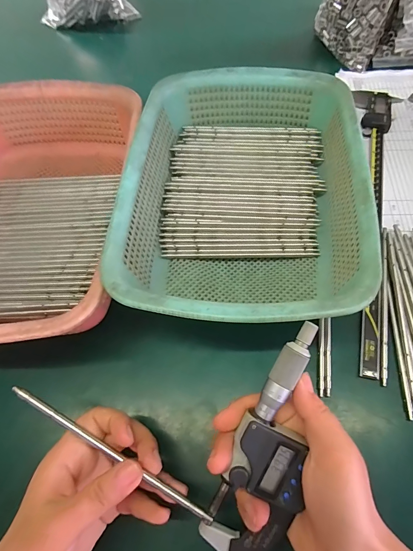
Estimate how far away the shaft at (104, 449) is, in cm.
21.8
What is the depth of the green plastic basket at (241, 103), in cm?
32.5
